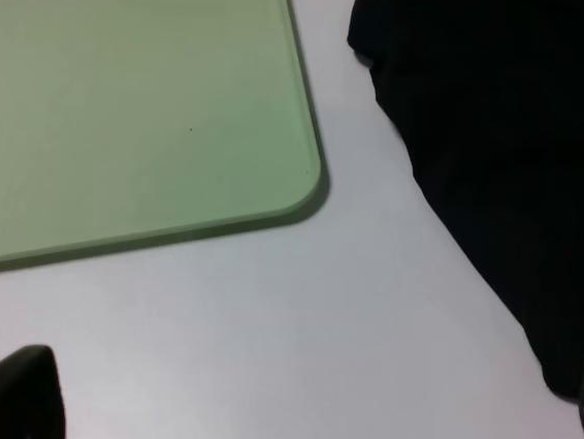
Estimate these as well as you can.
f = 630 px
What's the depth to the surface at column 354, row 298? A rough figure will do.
About 15 in
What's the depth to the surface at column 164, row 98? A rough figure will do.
About 18 in
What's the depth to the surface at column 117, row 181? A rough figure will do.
About 17 in
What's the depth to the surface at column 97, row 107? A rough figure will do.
About 18 in
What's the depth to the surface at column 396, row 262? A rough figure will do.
About 15 in
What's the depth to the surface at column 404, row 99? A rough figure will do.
About 17 in
